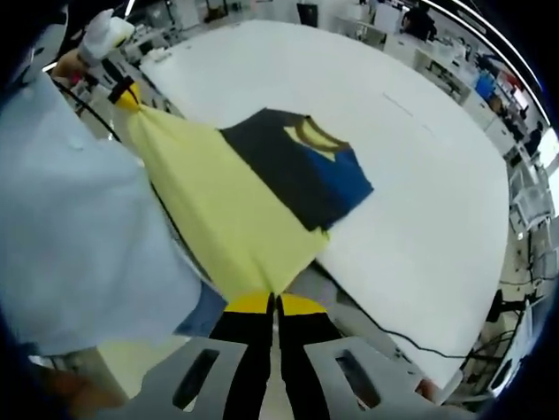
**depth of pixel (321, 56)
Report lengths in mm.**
Somewhere near 616 millimeters.

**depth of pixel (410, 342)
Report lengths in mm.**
Somewhere near 226 millimeters.

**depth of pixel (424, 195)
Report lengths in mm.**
Somewhere near 343 millimeters.

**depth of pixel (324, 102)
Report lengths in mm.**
Somewhere near 461 millimeters.

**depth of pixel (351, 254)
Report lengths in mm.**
Somewhere near 303 millimeters.

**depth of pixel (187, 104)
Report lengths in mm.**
Somewhere near 492 millimeters.

